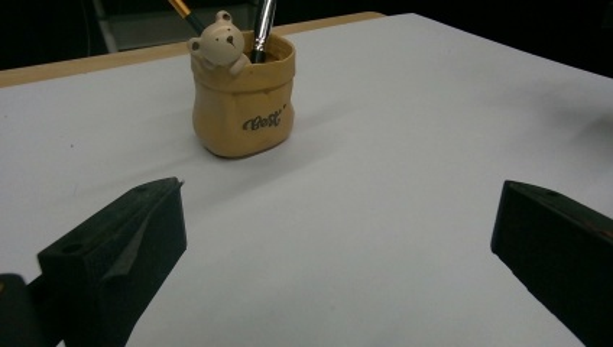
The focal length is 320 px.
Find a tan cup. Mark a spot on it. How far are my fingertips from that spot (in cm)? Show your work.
Where the fingertips would meet: at (333, 194), depth ≈ 11.4 cm
Tan cup: at (243, 109), depth ≈ 22.6 cm
Ahead = object depth − fingertip depth = 22.6 − 11.4 = 11.2 cm
Right of the fingertips ≈ -5.5 cm
Down from the fingertips ≈ -5.4 cm
Distance = √(ahead² + right² + down²) = √(11.2² + (-5.5)² + (-5.4)²) = 13.6 cm
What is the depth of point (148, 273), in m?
0.070
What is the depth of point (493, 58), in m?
0.483
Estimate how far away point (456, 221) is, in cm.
22.2
